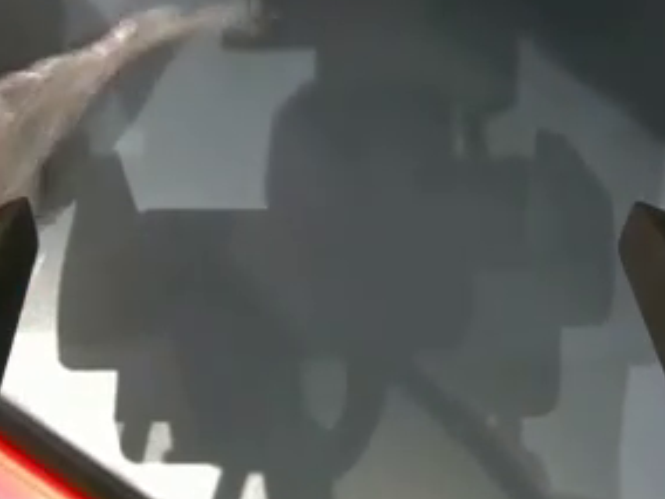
I want to know how far the surface at column 485, row 249 is from the surface at column 230, row 467. Give it in centimeters. Roughly is fine.
Answer: ~7 cm.
What depth would a depth sensor at the camera report for the surface at column 230, row 467 in centimeters? Roughly is fine.
Answer: ~17 cm.
the surface at column 485, row 249 further than 39 cm from cam
Answer yes or no.
Answer: No.
